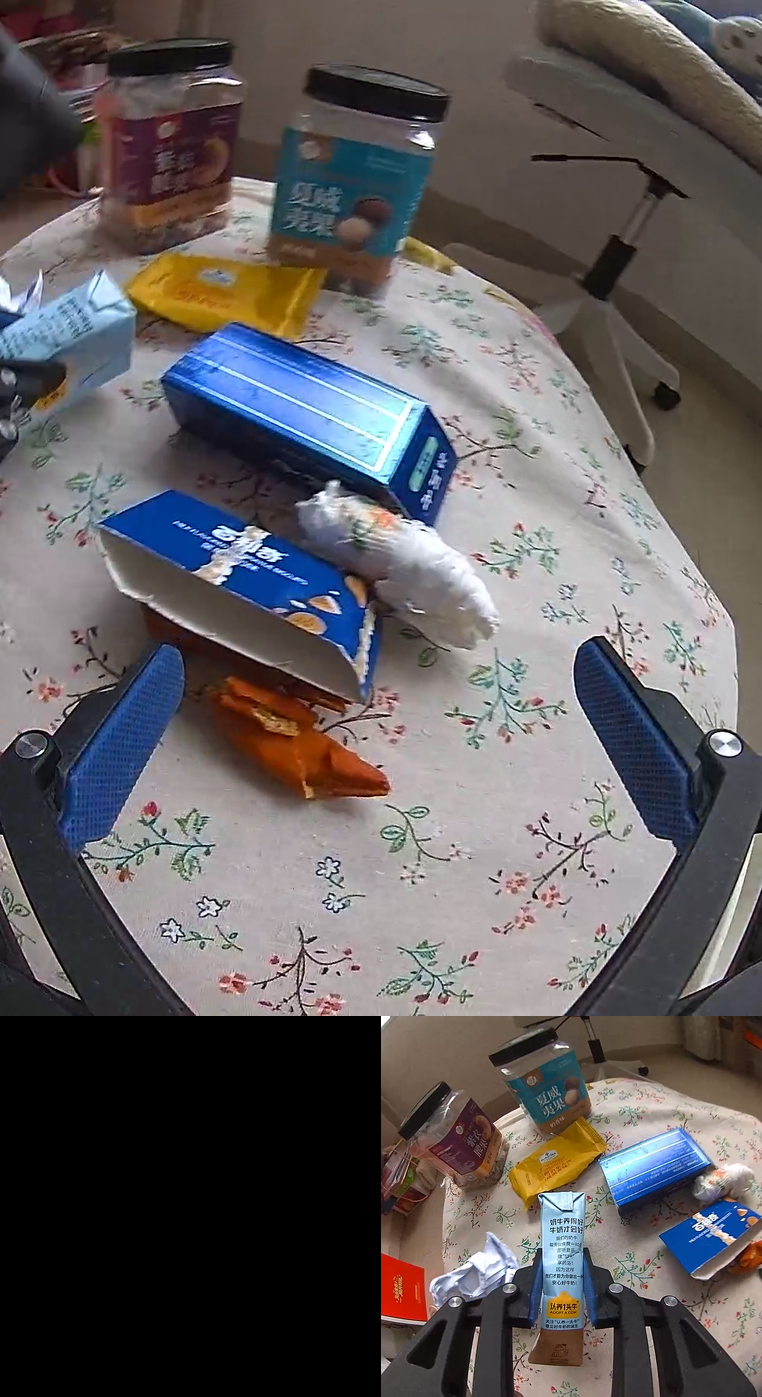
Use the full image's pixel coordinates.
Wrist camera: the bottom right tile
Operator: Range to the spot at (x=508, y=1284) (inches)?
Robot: 3.0 inches
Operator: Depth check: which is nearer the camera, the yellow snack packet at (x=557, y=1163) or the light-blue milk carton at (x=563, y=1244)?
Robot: The light-blue milk carton
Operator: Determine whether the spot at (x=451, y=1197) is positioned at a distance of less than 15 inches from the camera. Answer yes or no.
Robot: Yes
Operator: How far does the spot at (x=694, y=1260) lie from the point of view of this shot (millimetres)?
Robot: 104 millimetres
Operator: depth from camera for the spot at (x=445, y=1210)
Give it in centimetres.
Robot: 27.5 centimetres
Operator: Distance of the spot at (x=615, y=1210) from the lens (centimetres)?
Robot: 18.5 centimetres
